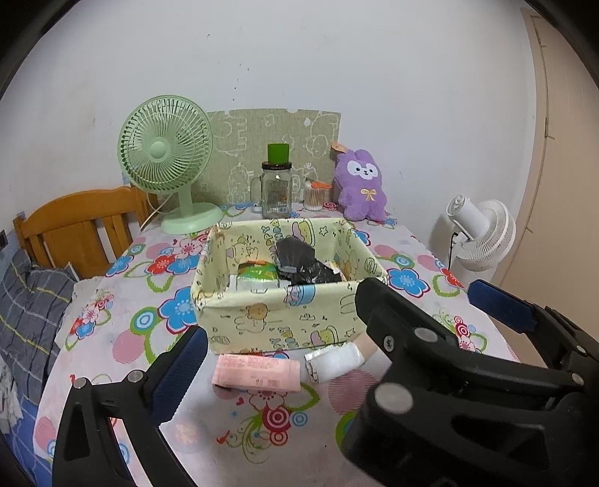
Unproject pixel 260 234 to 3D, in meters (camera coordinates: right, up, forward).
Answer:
(-0.059, 0.039, 0.324)

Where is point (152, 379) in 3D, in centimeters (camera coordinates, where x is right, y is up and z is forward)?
(-5.4, -4.3, 6.3)

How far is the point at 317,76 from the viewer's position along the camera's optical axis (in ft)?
1.596

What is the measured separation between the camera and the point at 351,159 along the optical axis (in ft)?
1.923

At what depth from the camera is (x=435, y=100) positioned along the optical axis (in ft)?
1.769

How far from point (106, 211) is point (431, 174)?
1.138 m

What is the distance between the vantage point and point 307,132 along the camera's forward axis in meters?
0.581

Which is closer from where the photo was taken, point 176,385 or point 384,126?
point 176,385

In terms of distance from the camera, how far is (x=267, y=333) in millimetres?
227

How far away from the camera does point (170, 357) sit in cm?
7.7

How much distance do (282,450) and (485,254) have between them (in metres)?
0.781

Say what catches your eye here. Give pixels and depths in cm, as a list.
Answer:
- white-and-beige roll [337,359]: 22.9 cm
- green lid [278,153]: 48.6 cm
- pink packet [258,377]: 21.6 cm
- green packet [258,271]: 29.2 cm
- swab pot [314,195]: 60.2 cm
- white floor fan [483,232]: 61.4 cm

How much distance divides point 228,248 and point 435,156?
759mm

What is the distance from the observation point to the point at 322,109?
0.547 metres

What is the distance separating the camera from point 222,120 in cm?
52.4

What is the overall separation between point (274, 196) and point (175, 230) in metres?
0.253

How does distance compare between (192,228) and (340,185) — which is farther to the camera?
(340,185)

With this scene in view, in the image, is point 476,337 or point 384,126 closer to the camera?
point 476,337
